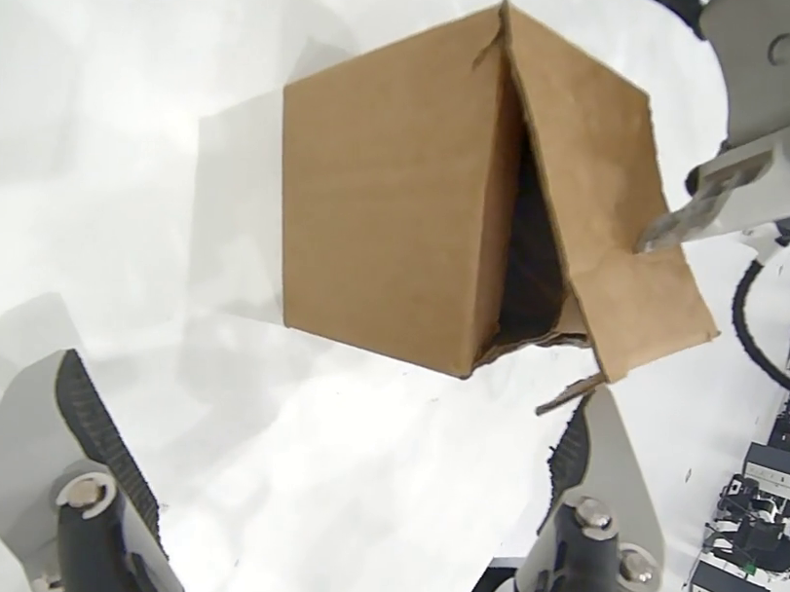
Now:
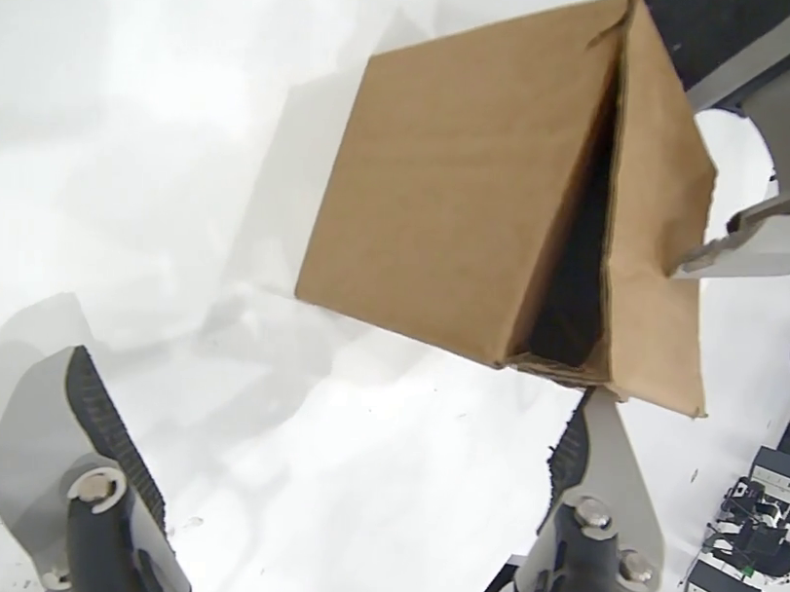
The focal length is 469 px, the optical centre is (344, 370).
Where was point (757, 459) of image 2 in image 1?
[748, 455]
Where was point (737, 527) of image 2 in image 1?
[735, 525]
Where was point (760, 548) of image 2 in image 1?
[759, 545]
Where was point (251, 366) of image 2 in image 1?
[227, 368]
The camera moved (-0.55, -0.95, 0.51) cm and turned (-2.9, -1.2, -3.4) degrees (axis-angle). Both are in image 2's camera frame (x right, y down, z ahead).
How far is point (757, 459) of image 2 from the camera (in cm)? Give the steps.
In image 1: (748, 455)
Lens distortion: too large to triangulate
Depth by eye ≈ 528.3 cm
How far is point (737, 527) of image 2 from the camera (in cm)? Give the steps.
In image 1: (735, 525)
Lens distortion: too large to triangulate
Depth by eye ≈ 503.1 cm
